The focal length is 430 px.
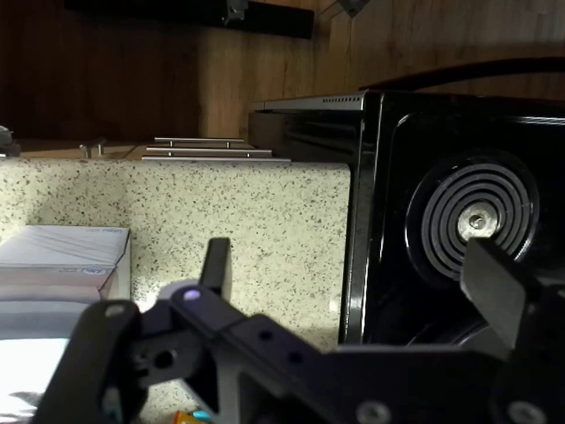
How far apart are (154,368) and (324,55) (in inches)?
52.92

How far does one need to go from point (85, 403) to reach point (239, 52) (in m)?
1.301

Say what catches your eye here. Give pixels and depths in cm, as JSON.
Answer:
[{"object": "counter", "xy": [267, 217], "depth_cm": 53.1}]

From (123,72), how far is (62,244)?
36.68 inches

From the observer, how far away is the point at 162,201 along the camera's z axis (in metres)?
0.497

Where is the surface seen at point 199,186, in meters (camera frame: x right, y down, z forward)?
(-0.098, -0.030, 0.503)

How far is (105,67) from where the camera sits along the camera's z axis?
3.913ft

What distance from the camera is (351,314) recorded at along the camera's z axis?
564mm

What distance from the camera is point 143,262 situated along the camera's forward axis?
507 millimetres

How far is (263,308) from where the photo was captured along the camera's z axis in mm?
556

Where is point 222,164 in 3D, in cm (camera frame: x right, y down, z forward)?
(-7.2, -5.6, 51.0)

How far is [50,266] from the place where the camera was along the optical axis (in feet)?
1.162

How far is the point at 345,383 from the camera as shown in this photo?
0.250 feet

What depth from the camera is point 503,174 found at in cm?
52.9

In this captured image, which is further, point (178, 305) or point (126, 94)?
point (126, 94)

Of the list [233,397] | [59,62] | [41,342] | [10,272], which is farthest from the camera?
[59,62]

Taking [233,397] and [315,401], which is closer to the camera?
[315,401]

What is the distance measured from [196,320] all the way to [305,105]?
2.247ft
